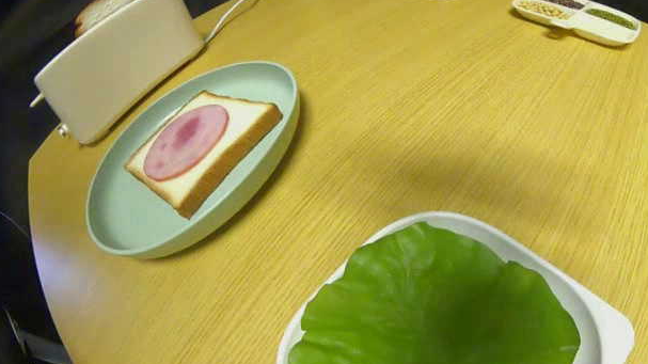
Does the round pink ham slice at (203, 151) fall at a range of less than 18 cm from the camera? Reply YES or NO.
NO.

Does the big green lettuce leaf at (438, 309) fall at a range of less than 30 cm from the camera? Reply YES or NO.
YES.

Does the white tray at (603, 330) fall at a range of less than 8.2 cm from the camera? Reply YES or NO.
NO.

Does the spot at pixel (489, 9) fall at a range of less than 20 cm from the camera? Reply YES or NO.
NO.

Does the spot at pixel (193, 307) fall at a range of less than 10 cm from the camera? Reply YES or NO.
NO.

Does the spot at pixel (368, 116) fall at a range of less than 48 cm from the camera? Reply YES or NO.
YES.

